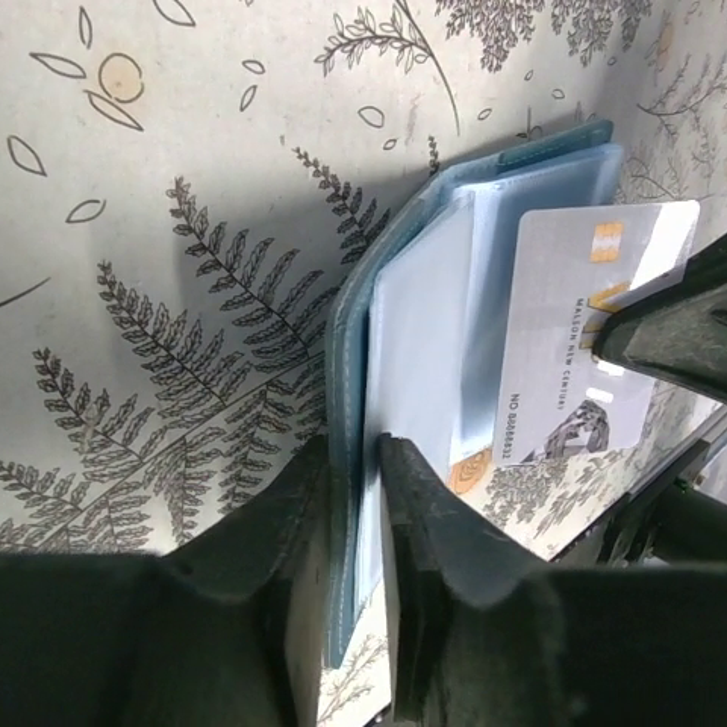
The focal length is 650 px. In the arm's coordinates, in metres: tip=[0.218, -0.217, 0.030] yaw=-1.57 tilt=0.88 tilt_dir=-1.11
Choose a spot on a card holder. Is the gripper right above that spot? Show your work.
Card holder: at (556, 173)
Going straight down, the gripper lands at: (294, 414)
Error right in the picture ≈ 0.083 m
Error up in the picture ≈ 0.049 m
Picture right, in the arm's axes = (cos(yaw), sin(yaw)) = (cos(-1.57), sin(-1.57)) = (0.001, -1.000)
Picture up, in the arm's axes = (-sin(yaw), cos(yaw)) = (1.000, 0.001)
Move = error right × picture right + error up × picture up = 0.083 × (0.001, -1.000) + 0.049 × (1.000, 0.001) = (0.049, -0.083) m
Goal = tip + move = (0.218, -0.217) + (0.049, -0.083) = (0.267, -0.300) m
Length of the move = √(0.049² + (-0.083)²) = 0.096 m
Lined up (within 0.02 m)? 0.096 ≥ 0.02, so no
